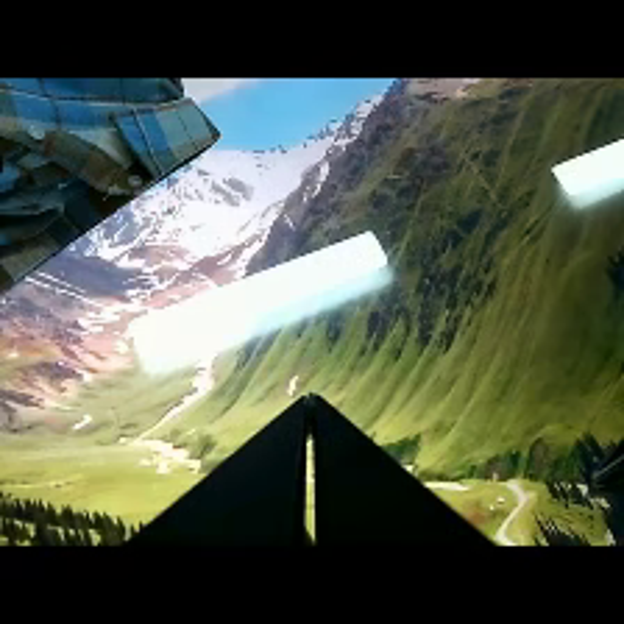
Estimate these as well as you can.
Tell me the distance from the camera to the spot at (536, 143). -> 653 millimetres
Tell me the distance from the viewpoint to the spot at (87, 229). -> 535 millimetres
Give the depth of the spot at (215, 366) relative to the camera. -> 526 millimetres
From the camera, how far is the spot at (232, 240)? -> 582 millimetres
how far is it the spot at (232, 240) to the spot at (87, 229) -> 121 millimetres
